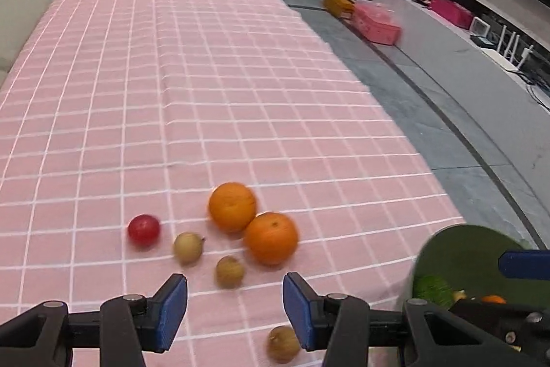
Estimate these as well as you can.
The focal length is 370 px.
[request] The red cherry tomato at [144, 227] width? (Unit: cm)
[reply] 2.8 cm.
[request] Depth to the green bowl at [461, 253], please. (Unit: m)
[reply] 0.283 m.
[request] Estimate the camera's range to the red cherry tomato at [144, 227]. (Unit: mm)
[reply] 305 mm.
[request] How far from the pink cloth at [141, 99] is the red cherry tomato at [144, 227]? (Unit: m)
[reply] 0.234 m.
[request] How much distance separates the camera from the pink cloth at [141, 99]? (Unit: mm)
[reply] 471 mm.
